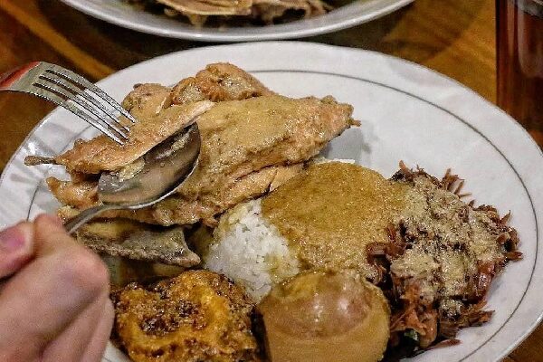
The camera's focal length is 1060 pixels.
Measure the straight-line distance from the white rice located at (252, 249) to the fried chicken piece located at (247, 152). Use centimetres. Looks like 4.0 cm.
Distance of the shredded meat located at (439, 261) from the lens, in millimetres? It's roughly 409 mm from the lens.
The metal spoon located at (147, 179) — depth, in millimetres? About 430 mm.
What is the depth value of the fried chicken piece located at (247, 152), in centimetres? Estimated at 43.6 cm.
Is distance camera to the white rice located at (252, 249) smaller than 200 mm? no
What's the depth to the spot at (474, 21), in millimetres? 565 mm or so.
